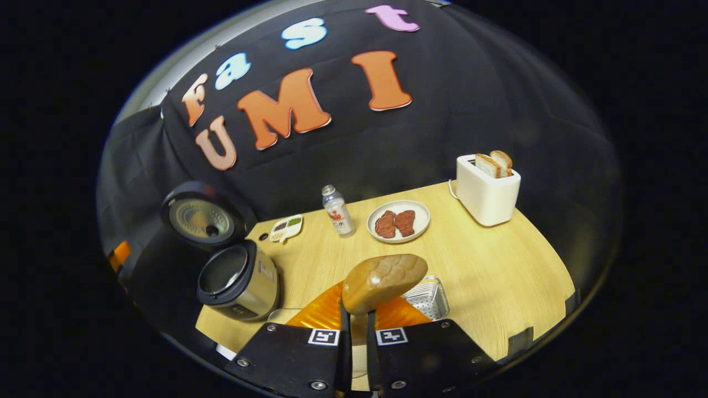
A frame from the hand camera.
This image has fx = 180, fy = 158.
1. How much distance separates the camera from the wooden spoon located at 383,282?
0.075 m
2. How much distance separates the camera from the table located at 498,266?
0.283 m
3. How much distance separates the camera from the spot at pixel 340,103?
0.562 m
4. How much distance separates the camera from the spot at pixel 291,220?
0.800 m
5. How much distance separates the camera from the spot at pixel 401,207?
0.611 m
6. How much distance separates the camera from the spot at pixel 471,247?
0.368 m
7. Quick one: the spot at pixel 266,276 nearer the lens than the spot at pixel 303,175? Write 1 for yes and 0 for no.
1
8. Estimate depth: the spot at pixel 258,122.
0.611 m
